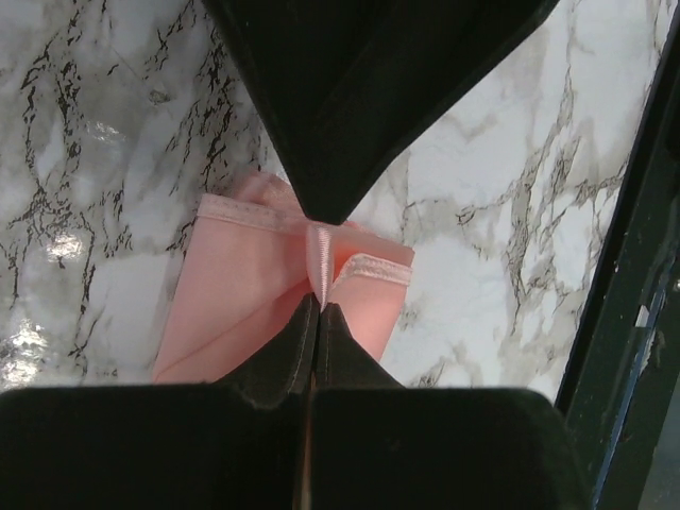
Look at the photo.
Say which is nearer to the lens: point [662, 61] or point [31, 383]. point [31, 383]
I need the actual distance from point [140, 90] to point [63, 364], not the on-screen one. I need it in centimetres. Digits only. 9.8
how far away is point [31, 383] from point [639, 403]
I need it in centimetres. Digits only. 38.5
Compared to point [122, 21], how much farther from the lens is point [639, 403]? I need it in centimetres. Digits only. 17.9
So how far is point [400, 345] from point [122, 21]? I need it in centimetres. Digits only. 17.4
Is point [400, 345] located more distant from the camera compared to point [140, 90]? Return a boolean. true
